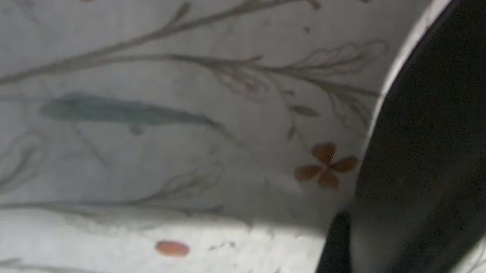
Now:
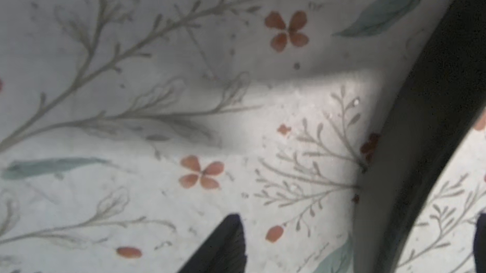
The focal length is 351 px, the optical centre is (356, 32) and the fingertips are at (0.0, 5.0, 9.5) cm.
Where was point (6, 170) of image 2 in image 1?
[54, 102]
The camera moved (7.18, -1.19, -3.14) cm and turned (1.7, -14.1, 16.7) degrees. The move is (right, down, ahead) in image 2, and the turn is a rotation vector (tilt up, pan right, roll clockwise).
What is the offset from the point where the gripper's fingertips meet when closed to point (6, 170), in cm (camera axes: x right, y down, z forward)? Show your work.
In image 1: (54, 102)
Lens distortion: small
Without the rotation = (54, 102) rotated by (-1.7, 14.1, -16.7) degrees = (205, 163)
Parallax in x = 205 - 6 = 199 px
Pixels from centre = 205 - 356 = -151 px
Depth = (focal length · move right - pixels from centre · move ahead) / parallax = (351 · 7.18 - (-151) · (-3.14)) / 199 = (2520.18 - 474.14) / 199 = 2046.04 / 199 = 10.3 cm
Right of the camera ≈ -10.3 cm
Down from the camera ≈ 3.8 cm
Offset = (right, down, depth) - fingertips = (-10.3, 3.8, 10.3) - (0.0, 5.0, 9.5) = (-10.3, -1.2, 0.8) cm
Would closing now pinch that exact spot? no
